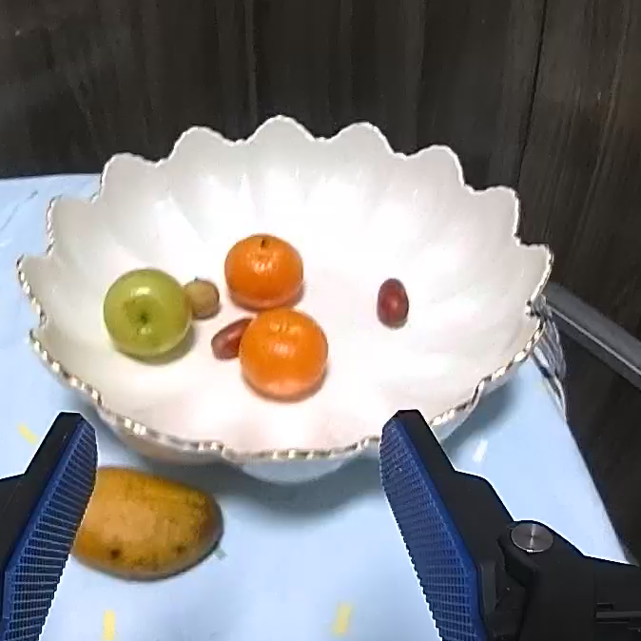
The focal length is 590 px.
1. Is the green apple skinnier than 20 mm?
No
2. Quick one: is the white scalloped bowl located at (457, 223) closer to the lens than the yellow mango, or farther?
Farther
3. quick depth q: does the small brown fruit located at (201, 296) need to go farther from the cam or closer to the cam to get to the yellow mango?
Closer
